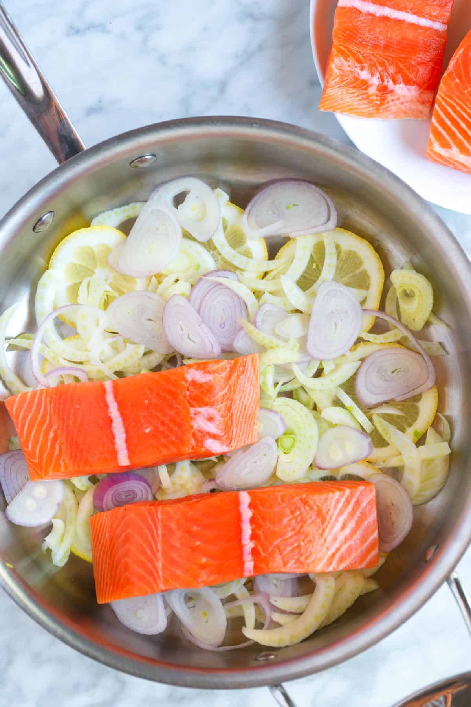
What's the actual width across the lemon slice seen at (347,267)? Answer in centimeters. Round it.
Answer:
About 6 cm.
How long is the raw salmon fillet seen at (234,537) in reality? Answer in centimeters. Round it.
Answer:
About 15 cm.
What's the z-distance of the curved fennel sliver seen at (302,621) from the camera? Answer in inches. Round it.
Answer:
About 17 in.
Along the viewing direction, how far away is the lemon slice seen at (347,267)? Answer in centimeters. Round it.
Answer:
About 45 cm.
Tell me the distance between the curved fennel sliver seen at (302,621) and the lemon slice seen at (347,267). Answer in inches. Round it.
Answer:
About 8 in.
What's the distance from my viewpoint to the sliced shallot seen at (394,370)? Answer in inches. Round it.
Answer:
About 17 in.
